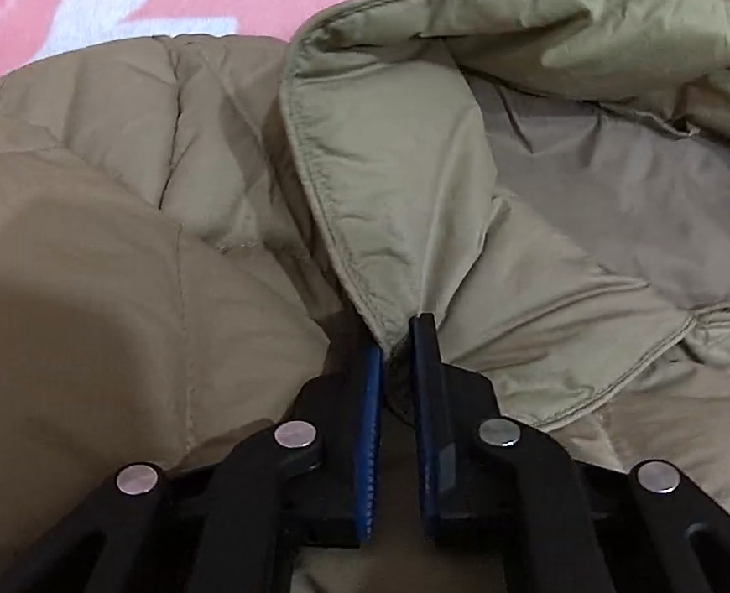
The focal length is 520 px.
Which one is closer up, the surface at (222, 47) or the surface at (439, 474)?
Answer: The surface at (439, 474).
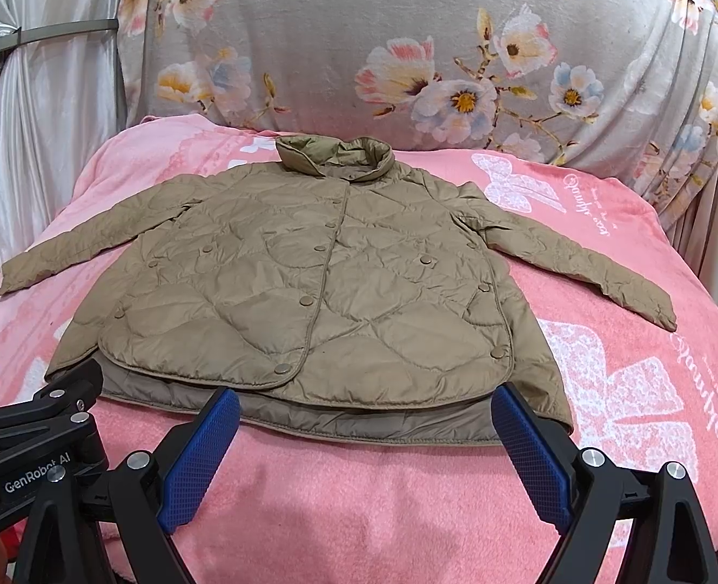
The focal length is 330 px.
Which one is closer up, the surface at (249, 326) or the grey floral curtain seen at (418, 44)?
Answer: The surface at (249, 326).
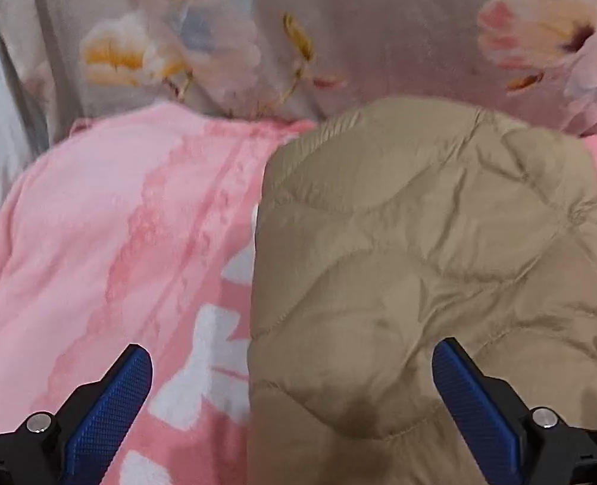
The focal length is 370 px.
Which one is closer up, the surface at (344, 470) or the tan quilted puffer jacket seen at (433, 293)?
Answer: The surface at (344, 470).
